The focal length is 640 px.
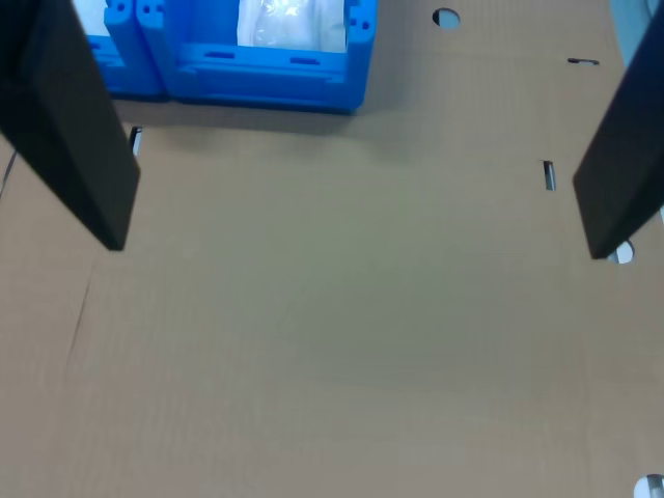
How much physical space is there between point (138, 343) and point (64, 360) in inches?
1.73

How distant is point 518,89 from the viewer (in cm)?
53.2

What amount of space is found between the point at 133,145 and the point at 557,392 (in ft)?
1.119

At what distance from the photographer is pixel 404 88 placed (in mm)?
523

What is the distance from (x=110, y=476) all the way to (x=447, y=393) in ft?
0.674

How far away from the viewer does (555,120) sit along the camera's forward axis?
0.520m

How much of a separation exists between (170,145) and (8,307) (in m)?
0.158

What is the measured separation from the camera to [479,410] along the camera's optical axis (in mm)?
402

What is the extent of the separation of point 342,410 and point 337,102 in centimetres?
22.6

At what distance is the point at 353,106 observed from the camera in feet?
1.598

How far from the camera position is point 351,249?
0.449 meters

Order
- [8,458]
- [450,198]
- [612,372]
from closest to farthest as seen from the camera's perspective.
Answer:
1. [8,458]
2. [612,372]
3. [450,198]

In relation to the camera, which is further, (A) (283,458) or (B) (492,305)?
(B) (492,305)

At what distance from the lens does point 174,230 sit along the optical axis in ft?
1.460

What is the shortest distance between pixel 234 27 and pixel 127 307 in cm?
24.9

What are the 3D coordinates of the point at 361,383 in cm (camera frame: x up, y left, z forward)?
(-8.6, -1.7, 40.4)

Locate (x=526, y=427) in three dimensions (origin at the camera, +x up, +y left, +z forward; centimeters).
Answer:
(-11.2, -11.9, 40.0)

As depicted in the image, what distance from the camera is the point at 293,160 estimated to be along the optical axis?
1.579 feet

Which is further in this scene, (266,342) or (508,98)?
(508,98)

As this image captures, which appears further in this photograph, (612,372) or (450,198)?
(450,198)

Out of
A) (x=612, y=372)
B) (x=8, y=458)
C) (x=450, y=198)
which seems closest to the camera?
(x=8, y=458)

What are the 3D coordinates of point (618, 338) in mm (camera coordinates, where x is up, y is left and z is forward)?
(-61, -190, 433)

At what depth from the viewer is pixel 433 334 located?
42.4 cm
